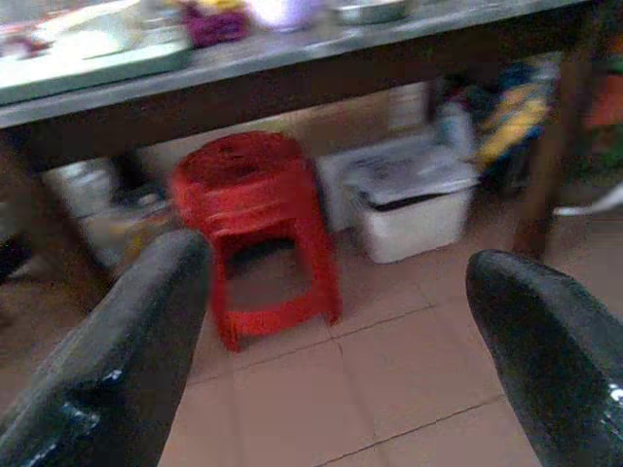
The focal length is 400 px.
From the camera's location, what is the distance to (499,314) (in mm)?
87

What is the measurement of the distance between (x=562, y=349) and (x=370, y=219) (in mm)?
1006

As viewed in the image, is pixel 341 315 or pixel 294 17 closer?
pixel 294 17

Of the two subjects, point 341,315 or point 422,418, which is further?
point 341,315

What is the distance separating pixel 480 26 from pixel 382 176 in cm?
52.6

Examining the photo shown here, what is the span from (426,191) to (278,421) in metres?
0.660

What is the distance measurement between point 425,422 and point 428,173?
615 mm

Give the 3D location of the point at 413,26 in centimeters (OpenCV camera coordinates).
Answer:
(13.4, -28.8, 54.4)

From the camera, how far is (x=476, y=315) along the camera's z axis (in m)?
0.099

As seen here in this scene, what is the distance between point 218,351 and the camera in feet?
3.313

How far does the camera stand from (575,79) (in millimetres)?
779

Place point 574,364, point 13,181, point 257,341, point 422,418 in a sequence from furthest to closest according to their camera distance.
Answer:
point 257,341
point 422,418
point 13,181
point 574,364

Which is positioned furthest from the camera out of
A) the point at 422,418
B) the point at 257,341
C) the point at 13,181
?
the point at 257,341

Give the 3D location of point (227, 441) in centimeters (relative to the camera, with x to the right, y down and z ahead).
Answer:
(-19.1, 44.5, 83.6)

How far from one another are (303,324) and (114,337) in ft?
3.309

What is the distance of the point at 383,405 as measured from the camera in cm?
86.2

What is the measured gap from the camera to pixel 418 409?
33.38 inches

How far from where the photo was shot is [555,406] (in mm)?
69

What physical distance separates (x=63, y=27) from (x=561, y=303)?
0.625m

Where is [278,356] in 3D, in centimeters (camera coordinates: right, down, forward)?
(-9.4, 30.6, 97.6)

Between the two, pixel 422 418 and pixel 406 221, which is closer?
pixel 422 418

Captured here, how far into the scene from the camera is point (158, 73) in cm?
51.0

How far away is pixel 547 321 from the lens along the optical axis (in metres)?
0.072
